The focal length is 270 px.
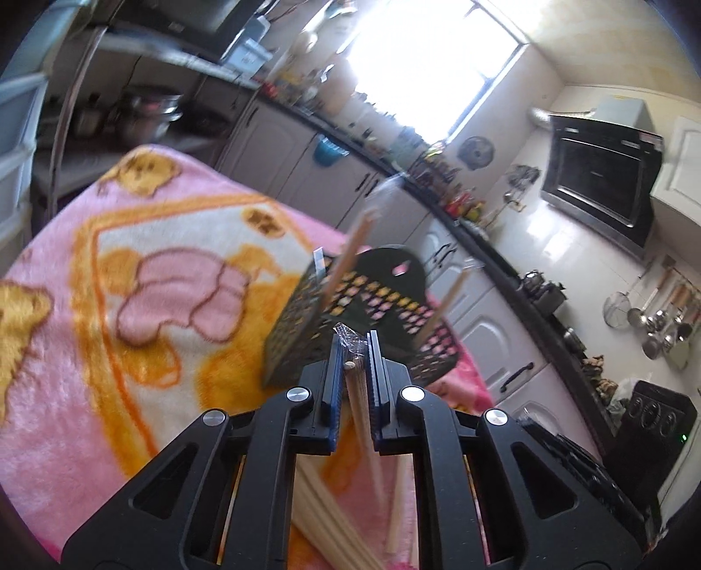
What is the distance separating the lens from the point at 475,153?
6.170 feet

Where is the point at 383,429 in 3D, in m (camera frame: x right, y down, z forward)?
(0.010, 0.043, 0.069)

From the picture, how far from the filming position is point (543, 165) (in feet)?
5.108

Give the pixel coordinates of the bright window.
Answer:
(438,57)

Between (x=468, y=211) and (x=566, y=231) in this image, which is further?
(x=468, y=211)

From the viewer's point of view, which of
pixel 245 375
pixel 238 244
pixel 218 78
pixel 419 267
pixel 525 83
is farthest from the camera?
pixel 525 83

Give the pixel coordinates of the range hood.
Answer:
(600,176)

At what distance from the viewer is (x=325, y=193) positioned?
1536 mm

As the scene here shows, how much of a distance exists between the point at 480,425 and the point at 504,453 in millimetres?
15

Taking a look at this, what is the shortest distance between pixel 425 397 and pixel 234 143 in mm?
1668

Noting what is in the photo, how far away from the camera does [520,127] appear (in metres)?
1.758

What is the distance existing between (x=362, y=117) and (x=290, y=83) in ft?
2.009

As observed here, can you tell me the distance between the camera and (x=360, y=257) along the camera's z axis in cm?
26.0

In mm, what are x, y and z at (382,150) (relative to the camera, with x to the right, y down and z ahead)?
(226, -902, 1726)

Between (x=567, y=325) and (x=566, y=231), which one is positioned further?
(x=566, y=231)

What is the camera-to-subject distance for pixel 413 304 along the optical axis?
30.9 cm

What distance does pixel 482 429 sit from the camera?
6.4 centimetres

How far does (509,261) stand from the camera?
1558mm

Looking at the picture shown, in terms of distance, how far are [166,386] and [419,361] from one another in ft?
0.777
